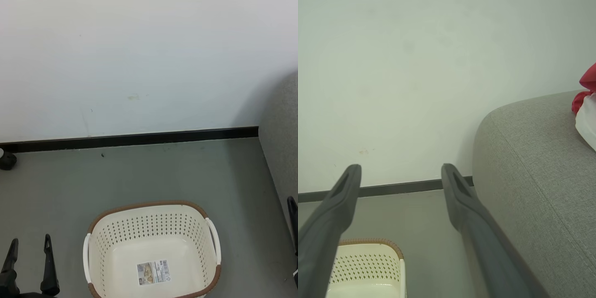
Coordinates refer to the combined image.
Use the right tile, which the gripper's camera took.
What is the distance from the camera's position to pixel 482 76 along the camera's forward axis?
1.887 feet

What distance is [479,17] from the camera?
0.50 metres

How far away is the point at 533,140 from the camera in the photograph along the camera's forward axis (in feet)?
1.24

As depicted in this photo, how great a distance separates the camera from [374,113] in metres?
0.60

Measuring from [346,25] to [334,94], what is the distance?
0.18m

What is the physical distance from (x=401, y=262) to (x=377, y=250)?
0.09 m

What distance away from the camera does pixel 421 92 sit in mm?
583

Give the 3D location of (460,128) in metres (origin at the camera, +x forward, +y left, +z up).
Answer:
(0.652, -0.040, 0.062)

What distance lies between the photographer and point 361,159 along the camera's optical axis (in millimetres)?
682

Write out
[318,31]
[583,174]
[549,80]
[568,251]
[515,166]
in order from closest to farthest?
[568,251] < [583,174] < [515,166] < [318,31] < [549,80]

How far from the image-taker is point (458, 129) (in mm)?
653

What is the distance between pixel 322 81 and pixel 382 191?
434 millimetres

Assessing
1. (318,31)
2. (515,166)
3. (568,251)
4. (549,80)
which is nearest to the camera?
(568,251)

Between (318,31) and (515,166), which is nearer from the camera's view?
(515,166)

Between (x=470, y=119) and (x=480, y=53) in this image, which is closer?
(x=480, y=53)

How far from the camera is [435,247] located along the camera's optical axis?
574 mm

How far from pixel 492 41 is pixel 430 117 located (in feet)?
0.80

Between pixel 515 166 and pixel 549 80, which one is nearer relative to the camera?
pixel 515 166

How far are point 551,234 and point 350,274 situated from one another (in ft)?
1.61

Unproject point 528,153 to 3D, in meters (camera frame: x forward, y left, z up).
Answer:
(0.361, -0.132, -0.009)

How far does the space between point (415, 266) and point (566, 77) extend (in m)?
0.64

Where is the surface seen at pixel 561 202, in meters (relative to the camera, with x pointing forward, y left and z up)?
(0.271, -0.140, -0.067)

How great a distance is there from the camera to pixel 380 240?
432 mm
